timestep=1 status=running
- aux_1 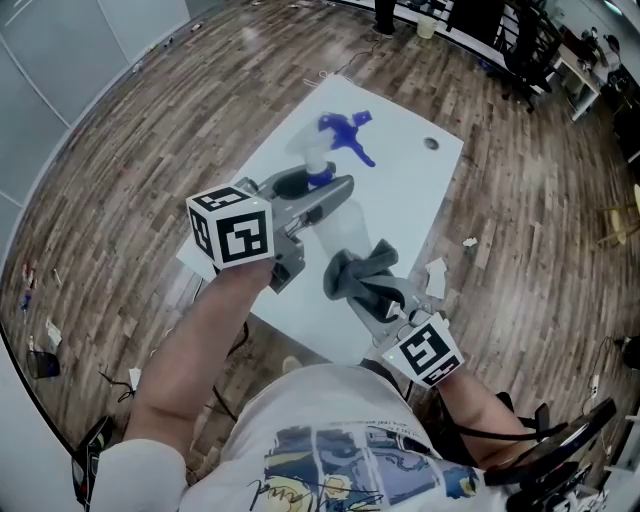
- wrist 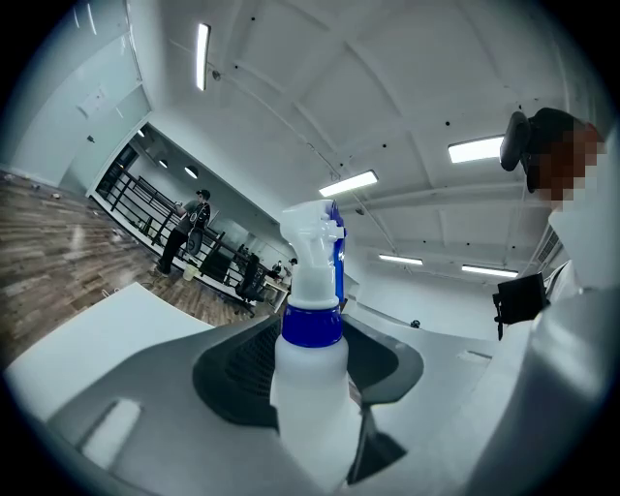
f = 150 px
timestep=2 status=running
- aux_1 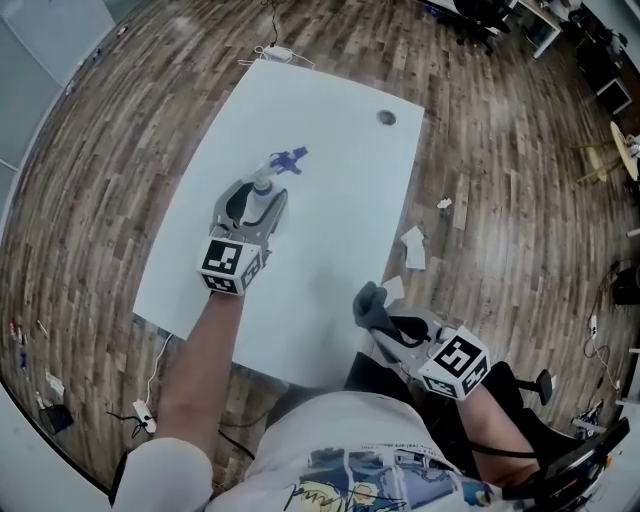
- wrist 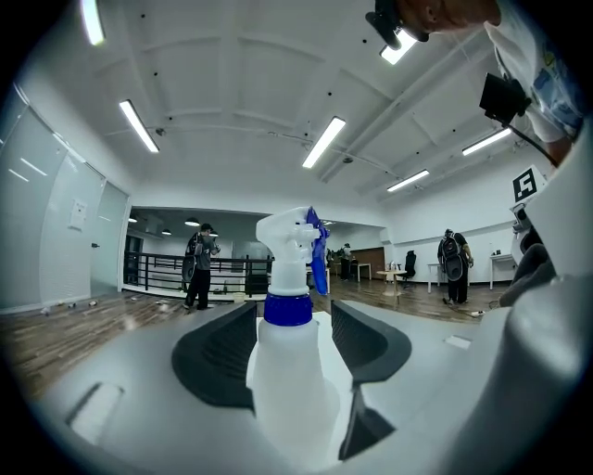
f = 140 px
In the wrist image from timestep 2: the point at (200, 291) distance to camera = 2.19 meters
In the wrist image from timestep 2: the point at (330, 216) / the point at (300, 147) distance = 2.03 meters
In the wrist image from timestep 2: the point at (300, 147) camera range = 3.00 meters
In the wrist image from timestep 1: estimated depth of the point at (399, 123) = 1.54 meters
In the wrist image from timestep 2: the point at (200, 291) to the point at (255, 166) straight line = 3.27 meters
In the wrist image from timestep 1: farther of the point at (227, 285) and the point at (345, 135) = the point at (227, 285)
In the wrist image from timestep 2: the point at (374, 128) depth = 2.15 meters
